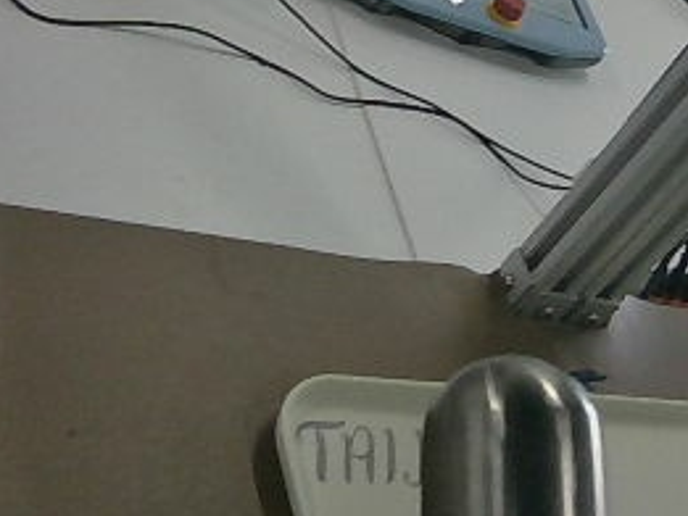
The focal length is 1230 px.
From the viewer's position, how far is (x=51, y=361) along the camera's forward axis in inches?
19.96

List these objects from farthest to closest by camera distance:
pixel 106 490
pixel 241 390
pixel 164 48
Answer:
1. pixel 164 48
2. pixel 241 390
3. pixel 106 490

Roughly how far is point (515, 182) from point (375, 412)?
0.414 meters

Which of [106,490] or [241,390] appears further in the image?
[241,390]

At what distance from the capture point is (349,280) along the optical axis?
0.623 meters

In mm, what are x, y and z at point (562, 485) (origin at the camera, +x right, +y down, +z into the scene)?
(24, 25, 137)

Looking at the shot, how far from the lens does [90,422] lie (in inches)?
19.60

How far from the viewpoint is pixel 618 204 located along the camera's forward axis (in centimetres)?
61.7

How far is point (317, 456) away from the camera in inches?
21.16

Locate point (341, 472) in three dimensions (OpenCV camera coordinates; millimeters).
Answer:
(-1, 91, 538)

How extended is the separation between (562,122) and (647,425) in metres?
0.432

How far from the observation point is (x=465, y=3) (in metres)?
1.041

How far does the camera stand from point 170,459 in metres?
0.504

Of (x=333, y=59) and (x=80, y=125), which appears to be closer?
(x=80, y=125)

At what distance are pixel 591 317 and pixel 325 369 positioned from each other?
0.599 ft

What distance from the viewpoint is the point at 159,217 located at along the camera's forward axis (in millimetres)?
748

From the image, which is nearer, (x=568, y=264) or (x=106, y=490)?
(x=106, y=490)

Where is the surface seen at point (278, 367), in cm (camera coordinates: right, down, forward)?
(-2.9, 4.9, 56.2)

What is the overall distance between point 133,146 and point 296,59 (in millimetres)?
188

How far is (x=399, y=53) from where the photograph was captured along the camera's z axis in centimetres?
98.9

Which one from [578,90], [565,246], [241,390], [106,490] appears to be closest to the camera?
[106,490]

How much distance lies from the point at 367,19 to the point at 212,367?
1.713 feet

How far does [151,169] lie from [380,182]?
0.174 metres
